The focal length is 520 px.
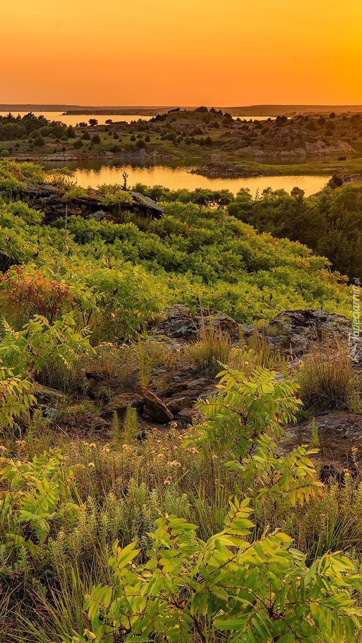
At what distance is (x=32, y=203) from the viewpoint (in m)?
14.0

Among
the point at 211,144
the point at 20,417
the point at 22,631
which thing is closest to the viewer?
the point at 22,631

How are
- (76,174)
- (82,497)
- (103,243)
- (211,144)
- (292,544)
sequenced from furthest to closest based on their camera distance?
(211,144)
(76,174)
(103,243)
(82,497)
(292,544)

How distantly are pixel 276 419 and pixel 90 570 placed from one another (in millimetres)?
1263

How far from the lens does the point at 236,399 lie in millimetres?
2770

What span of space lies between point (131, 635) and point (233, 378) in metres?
1.50

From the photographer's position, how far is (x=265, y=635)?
51.8 inches

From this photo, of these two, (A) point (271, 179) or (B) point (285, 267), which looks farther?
(A) point (271, 179)

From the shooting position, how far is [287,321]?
7590 mm

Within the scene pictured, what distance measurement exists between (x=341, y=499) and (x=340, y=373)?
1831 millimetres

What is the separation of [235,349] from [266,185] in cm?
3004

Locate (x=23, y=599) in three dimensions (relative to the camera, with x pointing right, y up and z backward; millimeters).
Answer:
(-690, -1224, -2281)

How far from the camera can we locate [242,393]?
2846 millimetres

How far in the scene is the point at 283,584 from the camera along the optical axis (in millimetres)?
1478

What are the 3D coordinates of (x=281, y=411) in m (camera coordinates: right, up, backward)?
(0.59, -0.53, -3.02)

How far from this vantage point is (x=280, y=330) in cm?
730

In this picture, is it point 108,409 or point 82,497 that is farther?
point 108,409

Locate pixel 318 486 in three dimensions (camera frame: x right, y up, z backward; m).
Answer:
(0.67, -0.80, -2.51)

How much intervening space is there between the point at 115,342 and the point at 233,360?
6.54 feet

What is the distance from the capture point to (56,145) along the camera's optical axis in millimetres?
51469

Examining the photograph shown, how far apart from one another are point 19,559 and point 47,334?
8.01 feet

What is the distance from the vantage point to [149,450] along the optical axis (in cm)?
345
